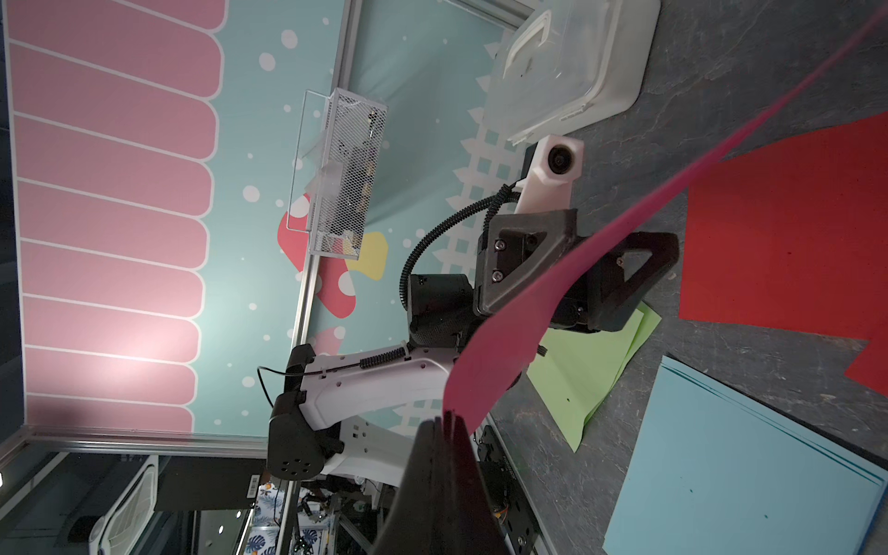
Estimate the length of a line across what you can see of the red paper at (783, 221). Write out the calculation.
Real size ≈ 14.8 cm
Opposite edges: (783, 140), (783, 328)
Size in the image = 328 - 140 = 188 px
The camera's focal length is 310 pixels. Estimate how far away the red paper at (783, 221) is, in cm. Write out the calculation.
Depth = focal length * real size / size in the image = 310 * 14.8 / 188 = 24.4 cm
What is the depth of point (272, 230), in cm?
64.9
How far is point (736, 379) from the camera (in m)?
0.27
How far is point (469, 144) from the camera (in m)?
0.69
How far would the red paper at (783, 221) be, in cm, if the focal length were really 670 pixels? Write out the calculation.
Depth = focal length * real size / size in the image = 670 * 14.8 / 188 = 52.7 cm
